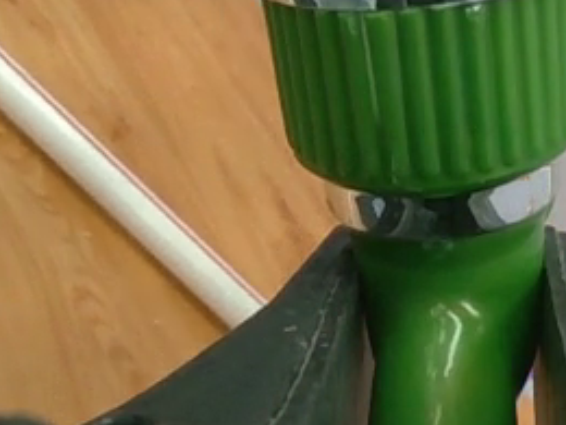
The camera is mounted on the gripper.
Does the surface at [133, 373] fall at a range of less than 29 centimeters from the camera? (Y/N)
N

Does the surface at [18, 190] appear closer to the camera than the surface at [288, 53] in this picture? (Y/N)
N

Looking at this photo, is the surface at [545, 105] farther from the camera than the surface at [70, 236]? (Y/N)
N

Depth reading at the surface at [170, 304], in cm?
55.9

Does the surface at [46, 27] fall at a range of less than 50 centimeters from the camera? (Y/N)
N

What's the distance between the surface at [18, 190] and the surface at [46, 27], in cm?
14.8

